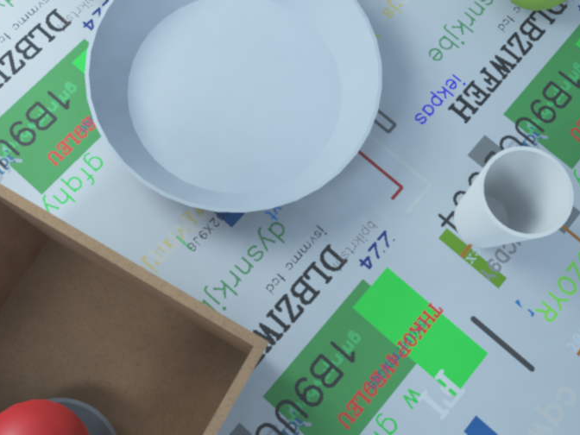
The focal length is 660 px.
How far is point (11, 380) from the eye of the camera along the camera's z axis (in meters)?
0.499

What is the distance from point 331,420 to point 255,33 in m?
0.336

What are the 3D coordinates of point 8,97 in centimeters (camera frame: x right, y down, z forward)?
(-24.2, -10.4, 55.5)

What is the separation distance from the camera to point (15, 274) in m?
0.501

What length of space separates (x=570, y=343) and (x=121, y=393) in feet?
1.191

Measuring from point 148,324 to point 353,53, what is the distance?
28.3 cm

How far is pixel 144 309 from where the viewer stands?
0.519m

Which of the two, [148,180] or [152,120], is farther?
[152,120]

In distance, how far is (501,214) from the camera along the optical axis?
56.0 cm

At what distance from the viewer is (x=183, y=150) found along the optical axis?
1.810 feet

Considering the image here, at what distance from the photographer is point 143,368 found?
20.02 inches

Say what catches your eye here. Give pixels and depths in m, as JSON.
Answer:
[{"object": "cup", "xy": [515, 198], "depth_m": 0.543}]

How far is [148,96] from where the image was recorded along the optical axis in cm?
56.1

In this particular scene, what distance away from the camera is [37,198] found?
0.537 metres

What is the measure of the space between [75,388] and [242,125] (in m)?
0.253

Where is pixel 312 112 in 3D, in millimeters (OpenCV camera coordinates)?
(20, -91, 569)

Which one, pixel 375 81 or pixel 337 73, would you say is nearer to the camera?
pixel 375 81

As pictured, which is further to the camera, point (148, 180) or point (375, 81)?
point (375, 81)
